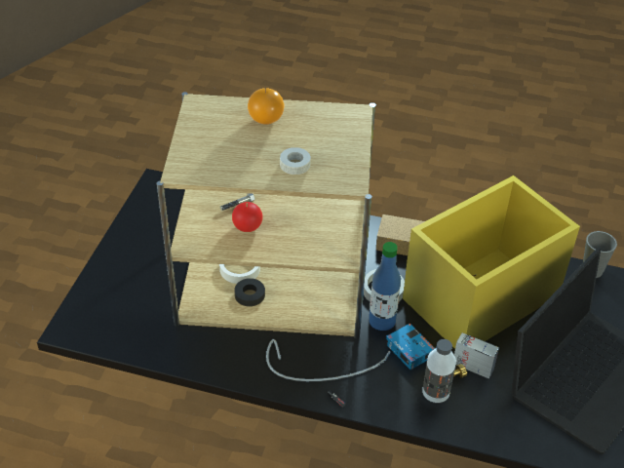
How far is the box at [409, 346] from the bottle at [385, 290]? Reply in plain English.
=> About 0.14 meters.
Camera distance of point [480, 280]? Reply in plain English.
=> Maybe 1.95 meters.
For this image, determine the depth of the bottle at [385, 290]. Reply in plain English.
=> Looks like 2.04 meters.
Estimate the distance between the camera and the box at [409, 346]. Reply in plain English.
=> It's roughly 2.07 meters from the lens.
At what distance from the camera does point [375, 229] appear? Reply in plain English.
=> Point [375, 229] sits about 2.36 meters away.
